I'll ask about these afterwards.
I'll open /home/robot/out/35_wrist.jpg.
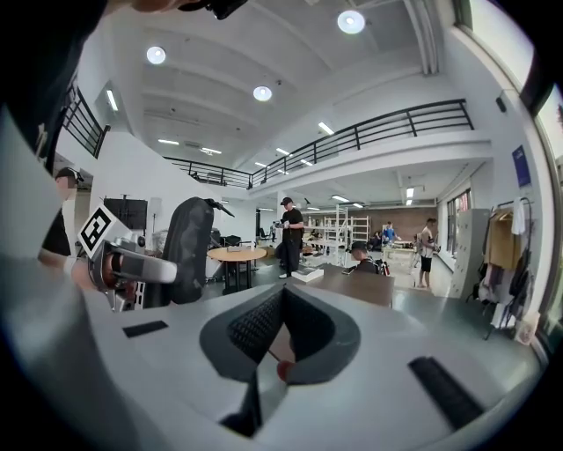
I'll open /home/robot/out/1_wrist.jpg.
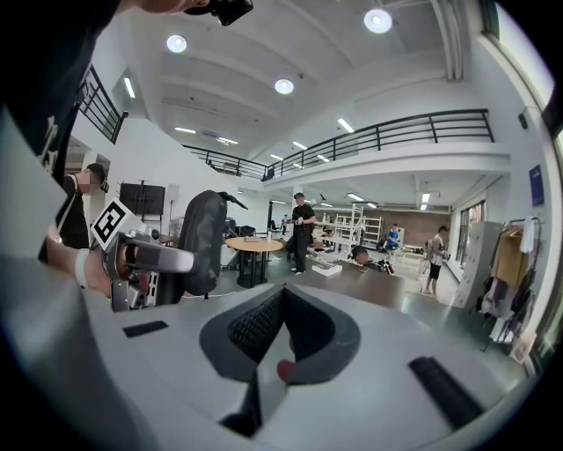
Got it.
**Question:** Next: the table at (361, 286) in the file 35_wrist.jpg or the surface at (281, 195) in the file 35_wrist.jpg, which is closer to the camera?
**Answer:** The table at (361, 286) in the file 35_wrist.jpg, I think.

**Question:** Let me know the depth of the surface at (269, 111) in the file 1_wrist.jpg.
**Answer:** It's about 4.57 m away.

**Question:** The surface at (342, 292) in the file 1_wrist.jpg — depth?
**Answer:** Around 0.84 m.

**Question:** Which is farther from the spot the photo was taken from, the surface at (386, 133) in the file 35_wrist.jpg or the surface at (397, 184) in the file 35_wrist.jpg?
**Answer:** I think the surface at (397, 184) in the file 35_wrist.jpg.

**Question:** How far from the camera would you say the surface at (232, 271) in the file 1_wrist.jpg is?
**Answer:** 2.61 m, roughly.

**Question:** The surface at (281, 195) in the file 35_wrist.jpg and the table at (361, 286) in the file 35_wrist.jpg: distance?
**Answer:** Around 3.94 m, point to point.

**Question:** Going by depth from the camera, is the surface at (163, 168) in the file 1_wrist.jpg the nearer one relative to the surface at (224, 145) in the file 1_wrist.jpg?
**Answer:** Yes.

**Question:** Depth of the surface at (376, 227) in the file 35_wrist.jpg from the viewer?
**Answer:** Approximately 5.70 m.

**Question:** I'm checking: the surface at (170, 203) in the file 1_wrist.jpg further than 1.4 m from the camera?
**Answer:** Yes.

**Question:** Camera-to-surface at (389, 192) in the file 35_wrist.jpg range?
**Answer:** Close to 4.12 m.

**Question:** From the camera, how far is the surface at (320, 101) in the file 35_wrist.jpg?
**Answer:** The surface at (320, 101) in the file 35_wrist.jpg sits about 3.35 m away.

